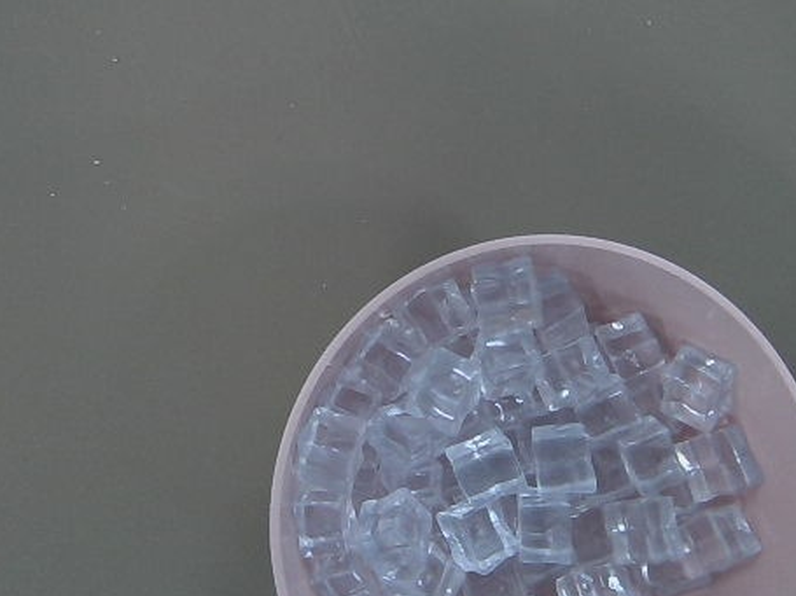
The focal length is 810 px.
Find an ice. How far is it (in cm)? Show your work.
Position in the image: (698, 378)
Opposite edges: (684, 422), (713, 354)
Apparent size = sqrt((713 - 684)^2 + (422 - 354)^2) = 74 px
Real size: about 3.0 cm
Depth = focal length * real size / apparent size = 810 * 3.0 / 74 = 32.8 cm
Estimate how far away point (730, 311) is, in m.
0.290
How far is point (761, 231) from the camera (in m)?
0.393
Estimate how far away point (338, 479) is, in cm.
29.9
